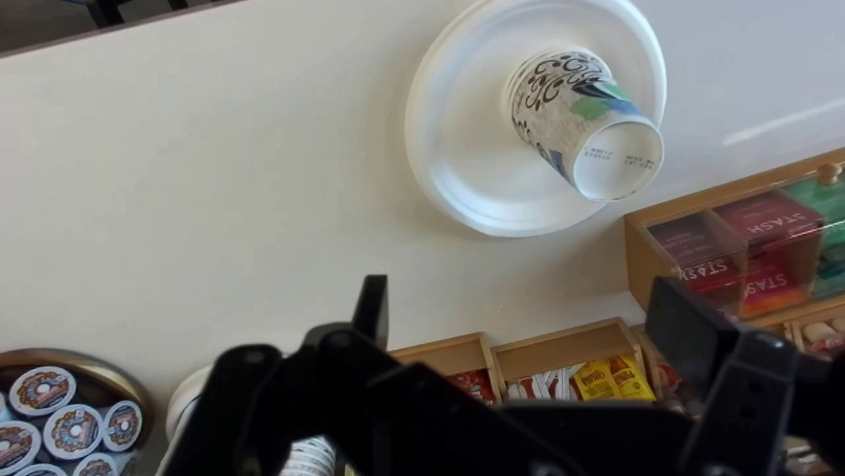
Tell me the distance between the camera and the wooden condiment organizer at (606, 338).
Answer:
56.6cm
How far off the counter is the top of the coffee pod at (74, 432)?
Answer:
11.4cm
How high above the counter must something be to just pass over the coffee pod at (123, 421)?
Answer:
8.9cm
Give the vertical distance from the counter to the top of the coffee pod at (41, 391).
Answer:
8.3cm
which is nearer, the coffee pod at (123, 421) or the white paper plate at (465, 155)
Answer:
The white paper plate
